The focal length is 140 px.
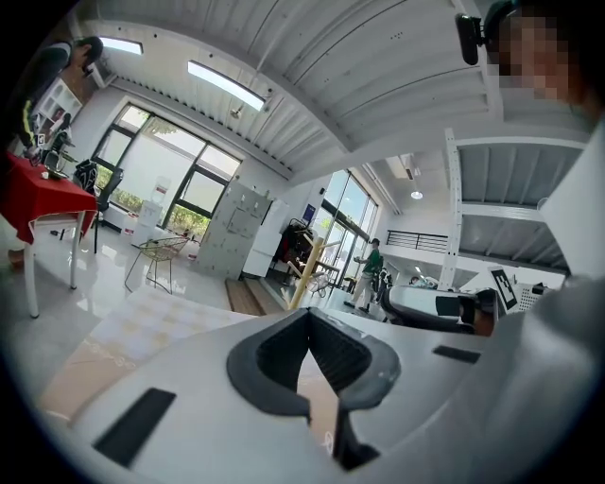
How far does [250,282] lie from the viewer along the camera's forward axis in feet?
8.355

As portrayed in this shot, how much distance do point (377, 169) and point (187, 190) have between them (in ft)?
20.910

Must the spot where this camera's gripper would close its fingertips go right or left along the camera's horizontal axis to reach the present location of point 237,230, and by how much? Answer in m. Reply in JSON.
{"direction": "left", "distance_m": 1.314}

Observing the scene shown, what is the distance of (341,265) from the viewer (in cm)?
548.8

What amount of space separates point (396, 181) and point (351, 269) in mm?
4479

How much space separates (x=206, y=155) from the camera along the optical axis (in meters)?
2.622

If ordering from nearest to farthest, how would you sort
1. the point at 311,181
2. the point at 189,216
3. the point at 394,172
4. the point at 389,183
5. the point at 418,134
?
the point at 418,134, the point at 189,216, the point at 311,181, the point at 394,172, the point at 389,183

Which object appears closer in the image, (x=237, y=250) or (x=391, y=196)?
(x=237, y=250)

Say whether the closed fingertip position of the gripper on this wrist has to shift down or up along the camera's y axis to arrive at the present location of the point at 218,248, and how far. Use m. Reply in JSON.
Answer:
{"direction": "down", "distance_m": 0.143}

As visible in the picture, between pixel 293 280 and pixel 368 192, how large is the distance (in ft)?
16.339

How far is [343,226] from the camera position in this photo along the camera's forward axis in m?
5.408

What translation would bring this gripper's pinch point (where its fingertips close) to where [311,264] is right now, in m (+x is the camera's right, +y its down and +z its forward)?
(0.009, 0.020, 0.279)

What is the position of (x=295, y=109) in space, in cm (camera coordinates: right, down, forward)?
(-14.7, -189.2, 166.7)

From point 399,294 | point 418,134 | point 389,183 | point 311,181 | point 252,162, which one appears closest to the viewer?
point 399,294

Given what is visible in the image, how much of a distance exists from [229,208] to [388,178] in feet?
20.871

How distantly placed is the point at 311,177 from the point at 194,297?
3.016 metres

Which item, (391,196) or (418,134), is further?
(391,196)

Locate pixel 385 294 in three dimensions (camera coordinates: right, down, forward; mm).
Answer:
(83, 59, 131)

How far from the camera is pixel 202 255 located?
2268mm

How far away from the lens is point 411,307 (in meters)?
0.106

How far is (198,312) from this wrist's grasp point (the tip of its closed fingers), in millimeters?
424

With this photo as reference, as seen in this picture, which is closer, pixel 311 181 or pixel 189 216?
pixel 189 216

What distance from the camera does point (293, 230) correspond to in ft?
10.974

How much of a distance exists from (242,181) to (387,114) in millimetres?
2946

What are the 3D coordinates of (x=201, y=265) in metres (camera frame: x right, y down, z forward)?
(-1.907, 0.507, 2.263)

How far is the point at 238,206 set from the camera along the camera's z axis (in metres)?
2.553

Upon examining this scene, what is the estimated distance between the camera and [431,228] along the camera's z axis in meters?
5.219
